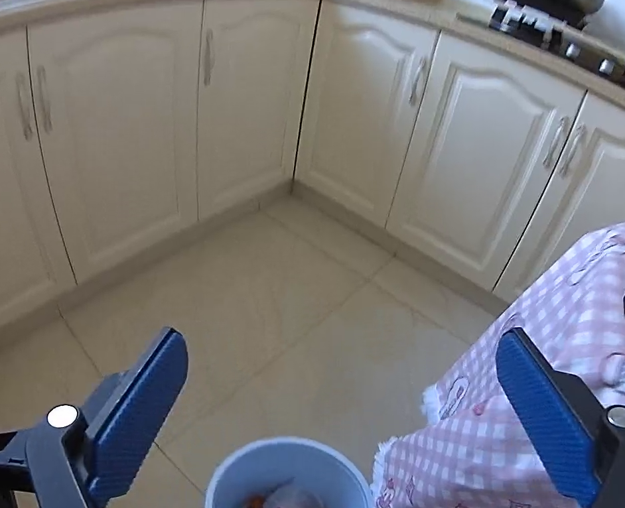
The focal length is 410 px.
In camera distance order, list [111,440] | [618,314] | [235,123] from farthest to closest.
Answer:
[235,123] > [618,314] > [111,440]

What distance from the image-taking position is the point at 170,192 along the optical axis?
108.8 cm

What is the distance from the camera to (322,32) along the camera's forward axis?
3.744 feet

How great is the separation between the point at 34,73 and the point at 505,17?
126.6 cm

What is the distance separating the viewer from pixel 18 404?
76.0 cm

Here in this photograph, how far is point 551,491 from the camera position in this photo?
8.87 inches

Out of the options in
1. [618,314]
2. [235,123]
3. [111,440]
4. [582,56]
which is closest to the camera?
[111,440]

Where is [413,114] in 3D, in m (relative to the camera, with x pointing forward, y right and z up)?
(1.081, 0.280, 0.391)

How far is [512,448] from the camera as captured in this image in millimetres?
265

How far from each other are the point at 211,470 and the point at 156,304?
49.1cm

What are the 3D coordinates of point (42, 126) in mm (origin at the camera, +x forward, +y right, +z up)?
(680, -560, 246)

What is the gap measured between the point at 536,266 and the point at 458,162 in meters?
0.374

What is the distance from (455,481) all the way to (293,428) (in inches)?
24.48

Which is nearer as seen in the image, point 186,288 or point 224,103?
point 224,103

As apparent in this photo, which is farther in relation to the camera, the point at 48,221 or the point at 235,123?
the point at 235,123

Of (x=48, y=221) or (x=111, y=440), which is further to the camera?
(x=48, y=221)

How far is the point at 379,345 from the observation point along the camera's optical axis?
1096 mm

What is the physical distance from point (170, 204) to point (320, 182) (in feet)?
1.833

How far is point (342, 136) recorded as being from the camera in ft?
4.218

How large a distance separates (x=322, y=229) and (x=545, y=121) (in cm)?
82.7

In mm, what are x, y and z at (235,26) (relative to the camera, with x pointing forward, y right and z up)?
(920, -205, 573)

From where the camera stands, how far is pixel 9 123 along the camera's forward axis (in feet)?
2.019

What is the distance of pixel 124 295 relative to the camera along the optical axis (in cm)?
107.7
